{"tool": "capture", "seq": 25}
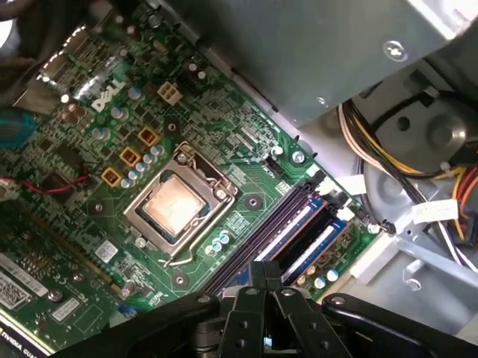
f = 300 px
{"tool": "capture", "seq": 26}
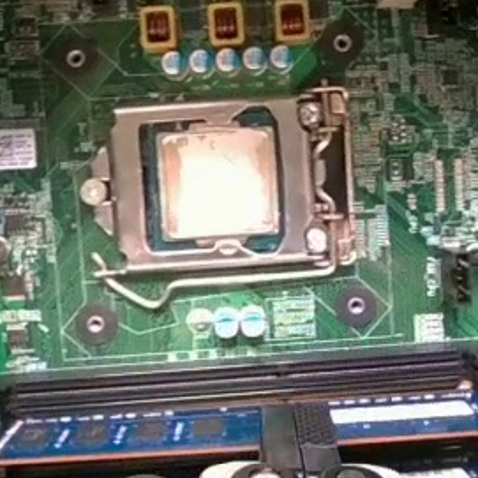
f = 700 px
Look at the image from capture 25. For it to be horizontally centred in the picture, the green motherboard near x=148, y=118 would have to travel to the right.
